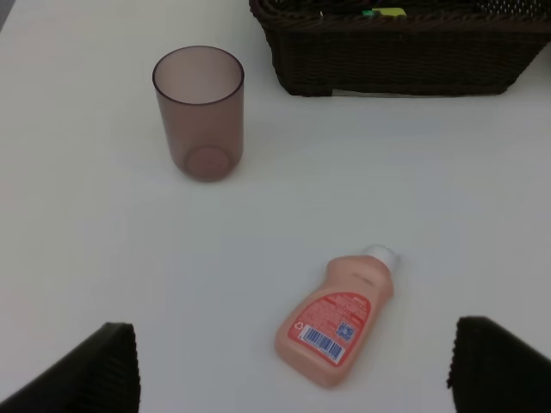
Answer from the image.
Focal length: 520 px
Someone faces the lens and wants the pink bottle seen at (320, 339). Starting from the mauve cup seen at (198, 79), which way should they reach, their right or left? left
Which way, left or right, would the mauve cup seen at (198, 79) travel in the picture if someone kicked it straight at the pink bottle seen at (320, 339)? right
If this photo were turned upside down, which would then appear lower in it: the pink bottle seen at (320, 339) or the mauve cup seen at (198, 79)? the mauve cup
When a scanner sweeps this picture from top to bottom, does it reach the mauve cup seen at (198, 79) later than the pink bottle seen at (320, 339)? no
